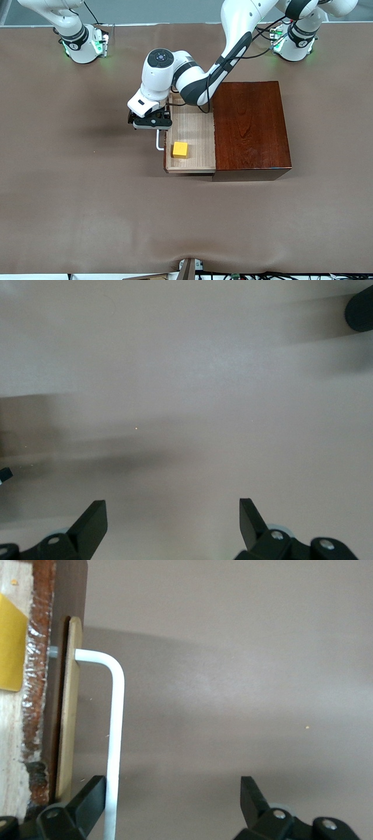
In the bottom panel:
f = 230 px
| fingertips → the yellow block near (x=11, y=642) | 5in |
| three-part gripper move to the white handle near (x=116, y=735) | left 1in, then up 2in, then back 1in |
